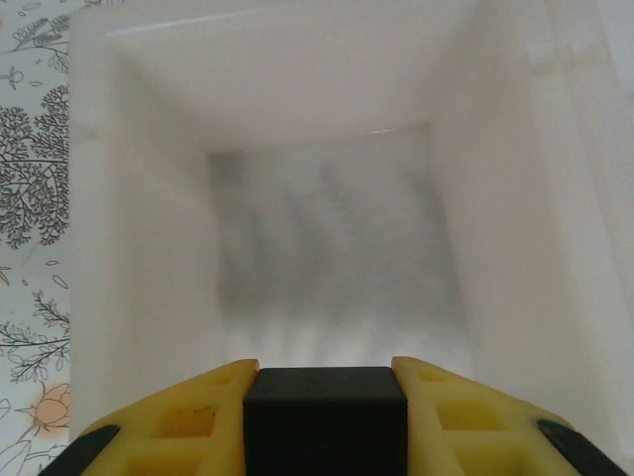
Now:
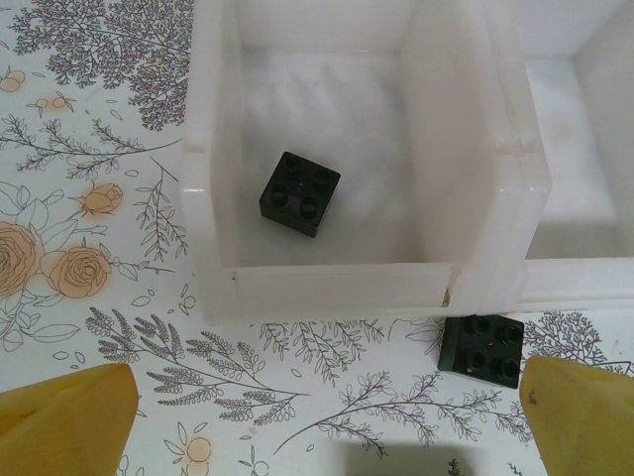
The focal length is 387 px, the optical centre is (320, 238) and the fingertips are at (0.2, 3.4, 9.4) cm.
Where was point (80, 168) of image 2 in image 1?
[26, 365]
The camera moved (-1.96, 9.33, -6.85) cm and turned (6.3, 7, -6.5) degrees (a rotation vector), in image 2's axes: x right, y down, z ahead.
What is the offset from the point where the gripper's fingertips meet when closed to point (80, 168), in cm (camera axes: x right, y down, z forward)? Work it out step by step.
Match in image 1: (26, 365)
Lens distortion: small
Corrected for the turn = (26, 365) rotated by (-6.3, -7, 6.5) degrees = (-90, 389)
Shift in y = 389 − 168 = 221 px
Pixels from centre = 389 − 238 = 151 px
Depth = (focal length × move down − pixels from centre × move ahead) ÷ shift = (387 × 9.33 − 151 × (-6.85)) ÷ 221 = (3610.71 − (-1034.35)) ÷ 221 = 4645.06 ÷ 221 = 21.0 cm
Right of the camera ≈ -13.2 cm
Down from the camera ≈ -3.9 cm
Offset = (right, down, depth) − fingertips = (-13.2, -3.9, 21.0) − (0.2, 3.4, 9.4) = (-13.4, -7.3, 11.6) cm
Between the fingers? no
